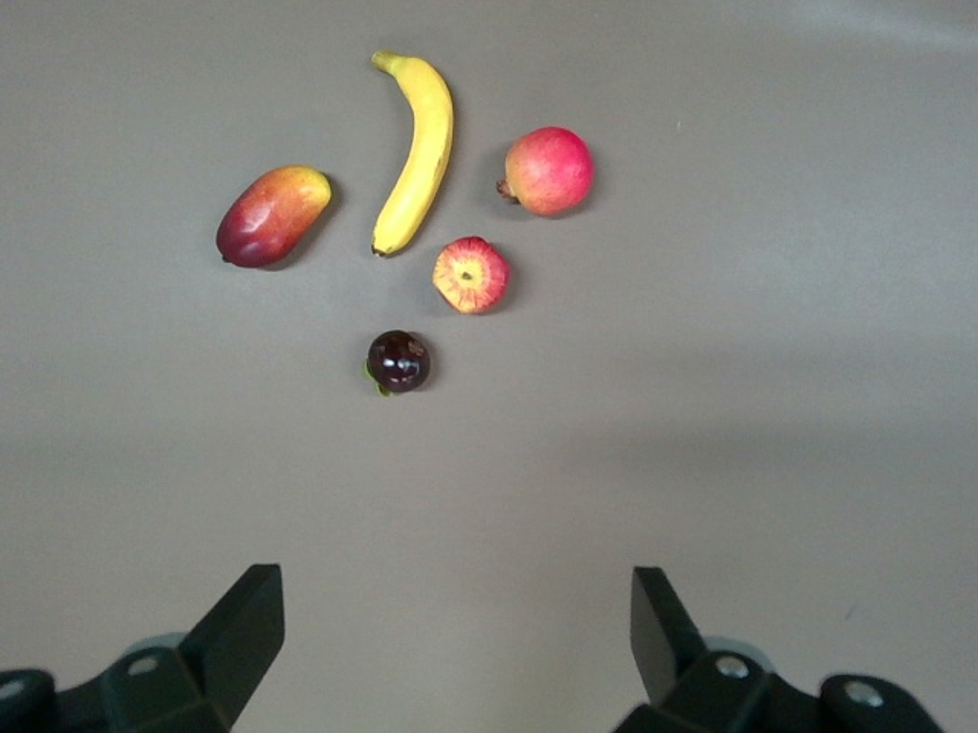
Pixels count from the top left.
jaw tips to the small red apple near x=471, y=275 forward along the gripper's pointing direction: 14.8 inches
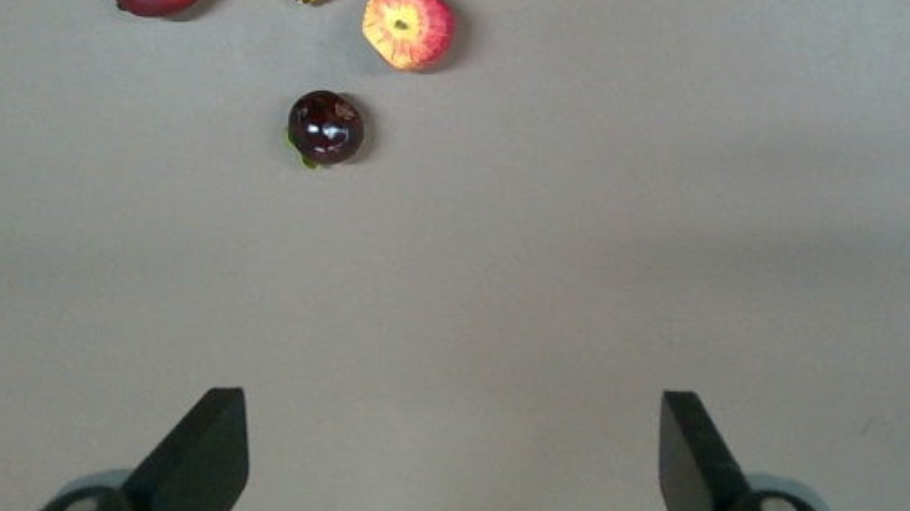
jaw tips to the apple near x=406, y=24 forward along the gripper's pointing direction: 14.8 inches
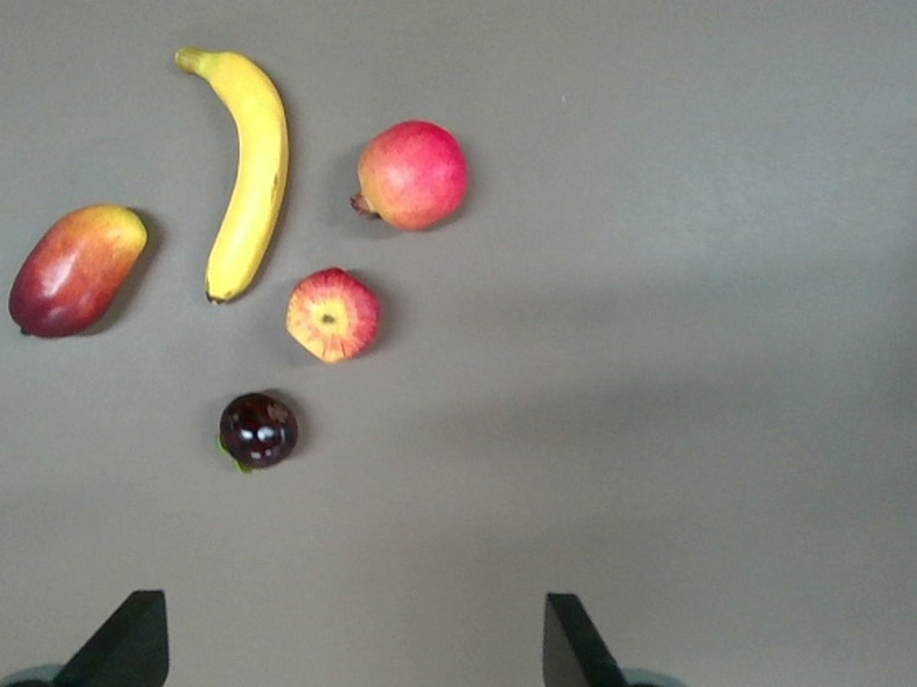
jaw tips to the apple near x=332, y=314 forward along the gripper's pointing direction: 11.9 inches
